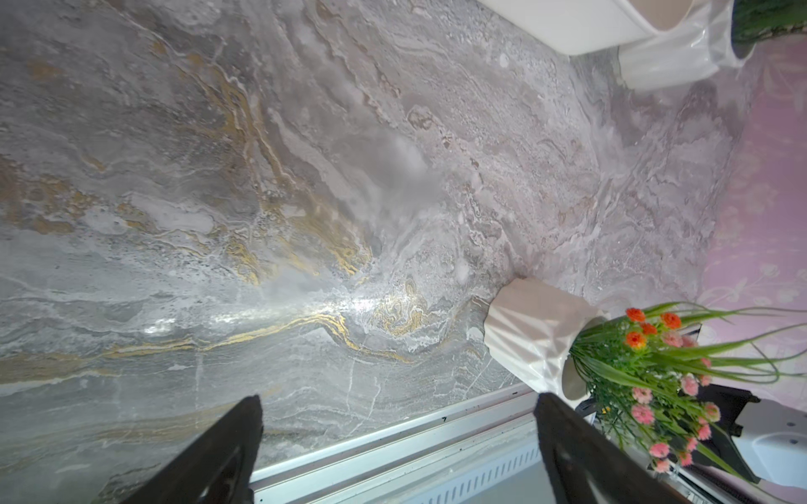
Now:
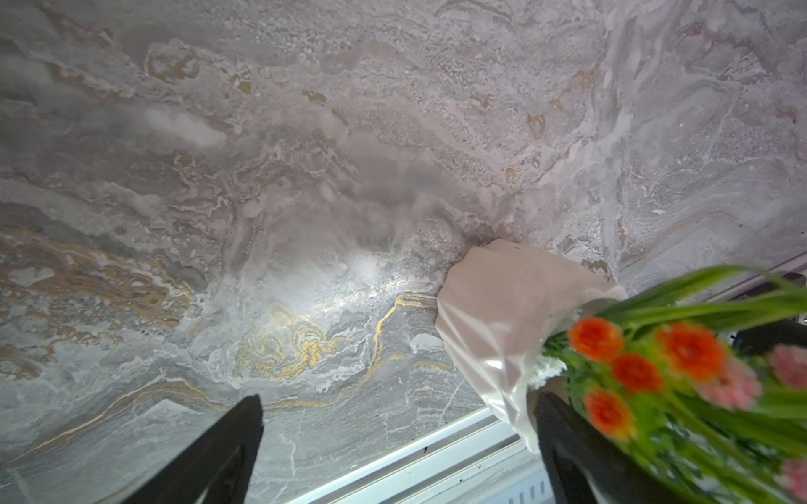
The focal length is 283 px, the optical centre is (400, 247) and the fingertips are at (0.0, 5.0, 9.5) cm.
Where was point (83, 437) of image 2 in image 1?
[259, 341]
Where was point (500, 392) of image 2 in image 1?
[546, 360]
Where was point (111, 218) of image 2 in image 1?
[352, 192]
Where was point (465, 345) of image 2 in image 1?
[521, 332]
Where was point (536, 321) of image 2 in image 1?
[575, 321]
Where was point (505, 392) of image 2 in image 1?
[552, 359]
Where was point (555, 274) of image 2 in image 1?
[577, 301]
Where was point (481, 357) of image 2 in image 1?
[535, 339]
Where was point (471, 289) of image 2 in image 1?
[524, 300]
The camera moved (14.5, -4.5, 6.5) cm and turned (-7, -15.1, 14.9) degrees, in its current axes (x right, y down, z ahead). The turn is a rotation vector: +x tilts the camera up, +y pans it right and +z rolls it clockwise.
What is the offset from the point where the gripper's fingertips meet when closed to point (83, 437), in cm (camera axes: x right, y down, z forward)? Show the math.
Same point in image 1: (259, 341)
Lens distortion: small
Corrected for the turn = (259, 341) rotated by (7, 15.1, -14.9) degrees = (366, 319)
Parallax in x = 366 - 83 = 283 px
Pixels from centre = 366 - 400 = -34 px
Depth = (focal length * move right - pixels from centre * move ahead) / parallax = (283 * 14.5 - (-34) * 6.5) / 283 = (4103.5 - (-221)) / 283 = 4324.5 / 283 = 15.3 cm
Right of the camera ~ -17.2 cm
Down from the camera ~ 9.7 cm
Offset = (right, down, depth) - fingertips = (-17.2, 9.7, 15.3) - (0.0, 5.0, 9.5) = (-17.2, 4.7, 5.8) cm
Between the fingers? no
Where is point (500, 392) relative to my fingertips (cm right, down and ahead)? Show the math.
Same point in image 1: (546, 360)
Lens distortion: small
Corrected for the turn = (546, 360) rotated by (7, 15.1, -14.9) degrees = (676, 283)
Parallax in x = 676 - 500 = 176 px
Pixels from centre = 676 - 400 = 276 px
Depth = (focal length * move right - pixels from centre * move ahead) / parallax = (283 * 14.5 - 276 * 6.5) / 176 = (4103.5 - 1794) / 176 = 2309.5 / 176 = 13.1 cm
Right of the camera ~ 4.7 cm
Down from the camera ~ 6.3 cm
Offset = (right, down, depth) - fingertips = (4.7, 6.3, 13.1) - (0.0, 5.0, 9.5) = (4.7, 1.3, 3.6) cm
Between the fingers? no
